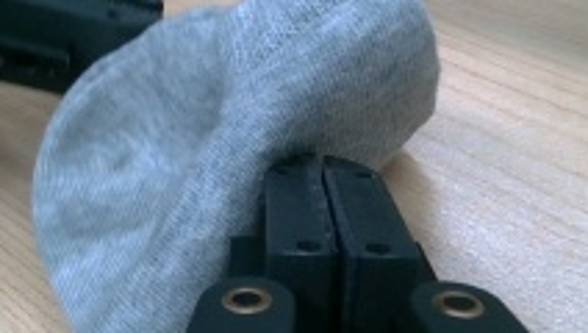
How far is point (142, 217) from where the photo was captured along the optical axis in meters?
0.099

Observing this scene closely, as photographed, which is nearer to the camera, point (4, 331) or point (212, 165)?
point (212, 165)

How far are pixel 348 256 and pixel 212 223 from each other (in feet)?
0.080

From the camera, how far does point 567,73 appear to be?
0.143 m

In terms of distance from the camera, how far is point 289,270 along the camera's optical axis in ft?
0.236

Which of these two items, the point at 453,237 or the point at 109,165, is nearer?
the point at 109,165

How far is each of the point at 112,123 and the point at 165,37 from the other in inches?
0.69

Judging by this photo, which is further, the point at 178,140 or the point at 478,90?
the point at 478,90

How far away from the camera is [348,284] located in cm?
7.2

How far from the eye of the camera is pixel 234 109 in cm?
8.6

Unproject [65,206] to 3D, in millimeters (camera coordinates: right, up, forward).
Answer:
(-40, -7, 103)

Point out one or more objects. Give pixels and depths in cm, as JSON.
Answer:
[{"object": "sock", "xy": [237, 115], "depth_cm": 8.6}]

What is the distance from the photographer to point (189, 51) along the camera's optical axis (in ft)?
0.325

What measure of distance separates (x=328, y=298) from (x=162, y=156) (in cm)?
4.1

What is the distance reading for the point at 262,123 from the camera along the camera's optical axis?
0.276 ft

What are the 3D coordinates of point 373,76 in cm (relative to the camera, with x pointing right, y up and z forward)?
(1.1, 1.3, 8.9)

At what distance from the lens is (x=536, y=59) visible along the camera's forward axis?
14.7 centimetres

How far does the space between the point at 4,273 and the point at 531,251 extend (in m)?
0.119
